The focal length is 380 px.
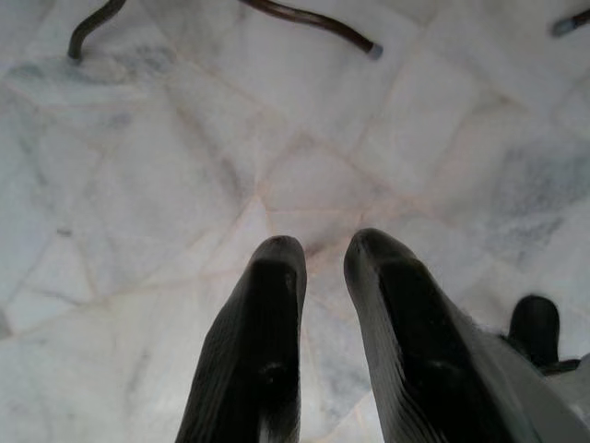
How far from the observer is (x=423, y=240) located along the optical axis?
639 millimetres

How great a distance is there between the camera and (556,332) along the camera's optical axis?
0.596 m

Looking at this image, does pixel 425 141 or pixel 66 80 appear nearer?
pixel 425 141

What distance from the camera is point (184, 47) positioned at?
2.469ft

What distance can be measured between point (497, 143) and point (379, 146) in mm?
201

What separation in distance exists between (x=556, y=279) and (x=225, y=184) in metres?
0.590

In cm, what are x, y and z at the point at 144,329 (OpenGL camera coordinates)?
(-28.7, -19.9, -68.4)

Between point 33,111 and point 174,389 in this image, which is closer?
point 174,389

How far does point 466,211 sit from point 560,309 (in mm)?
215

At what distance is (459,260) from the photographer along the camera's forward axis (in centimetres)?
62.9

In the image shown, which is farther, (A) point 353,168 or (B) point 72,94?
(B) point 72,94

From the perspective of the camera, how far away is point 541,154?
24.89 inches

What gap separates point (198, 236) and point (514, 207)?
55.6 cm

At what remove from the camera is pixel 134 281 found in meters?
0.697

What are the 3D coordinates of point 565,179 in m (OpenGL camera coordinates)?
(0.446, 0.071, -0.624)

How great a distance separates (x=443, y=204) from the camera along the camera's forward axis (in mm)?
641

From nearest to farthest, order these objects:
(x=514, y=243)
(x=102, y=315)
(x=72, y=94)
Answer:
1. (x=514, y=243)
2. (x=102, y=315)
3. (x=72, y=94)

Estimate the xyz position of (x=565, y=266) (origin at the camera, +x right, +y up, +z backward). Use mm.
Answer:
(437, -73, -610)

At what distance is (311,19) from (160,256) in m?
0.491

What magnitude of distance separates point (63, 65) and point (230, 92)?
0.425 meters

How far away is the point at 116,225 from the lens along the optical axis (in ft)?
2.357

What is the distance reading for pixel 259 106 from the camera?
0.706 metres

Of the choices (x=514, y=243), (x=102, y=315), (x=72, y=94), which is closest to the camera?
(x=514, y=243)
